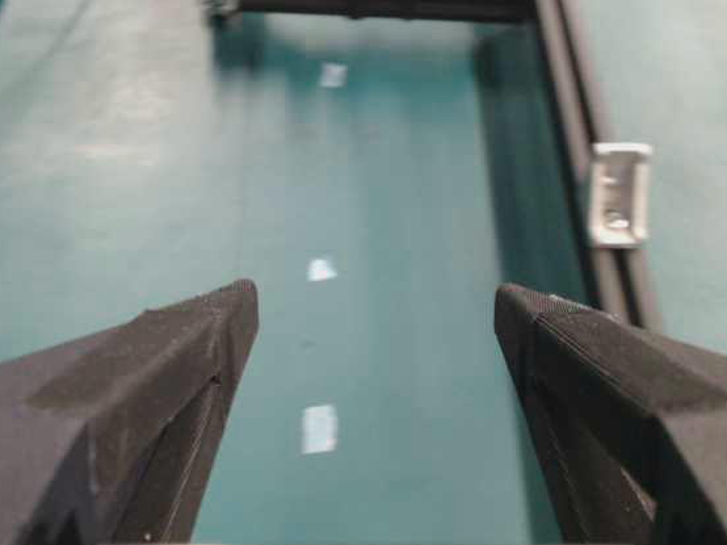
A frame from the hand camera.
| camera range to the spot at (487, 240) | 35.7 centimetres |
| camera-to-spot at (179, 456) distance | 12.5 centimetres |
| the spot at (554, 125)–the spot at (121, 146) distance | 19.6 centimetres |
